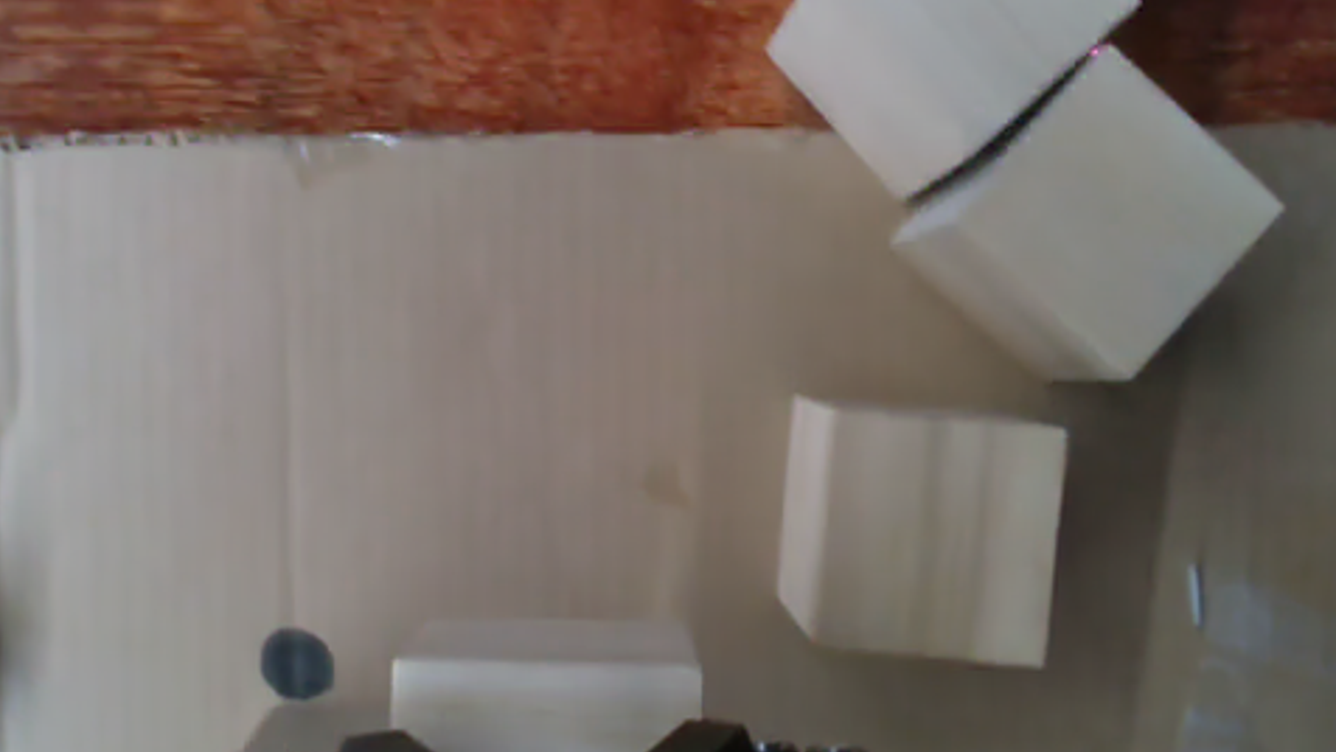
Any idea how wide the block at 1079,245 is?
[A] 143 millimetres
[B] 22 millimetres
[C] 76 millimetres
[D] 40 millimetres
C
